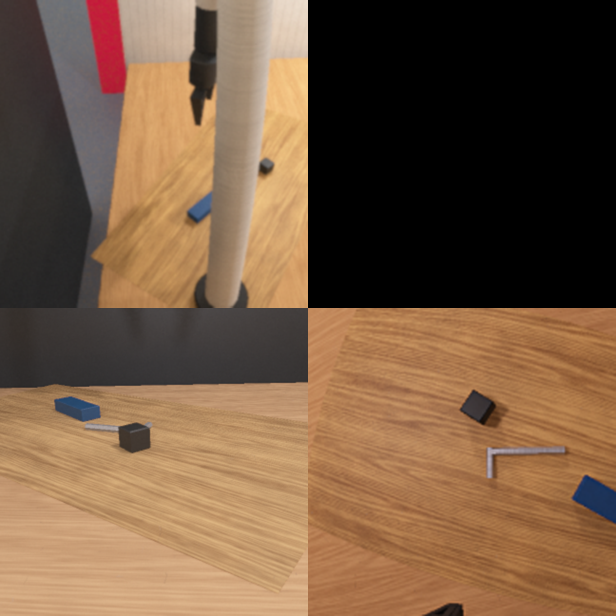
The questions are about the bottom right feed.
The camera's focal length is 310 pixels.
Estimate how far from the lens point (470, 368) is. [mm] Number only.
329
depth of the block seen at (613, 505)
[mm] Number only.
273
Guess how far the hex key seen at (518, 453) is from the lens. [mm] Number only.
307
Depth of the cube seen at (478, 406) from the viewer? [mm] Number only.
300
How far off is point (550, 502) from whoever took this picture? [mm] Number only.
306
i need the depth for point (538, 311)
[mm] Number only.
313
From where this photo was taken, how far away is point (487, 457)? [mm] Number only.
316
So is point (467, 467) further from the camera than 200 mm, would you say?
Yes
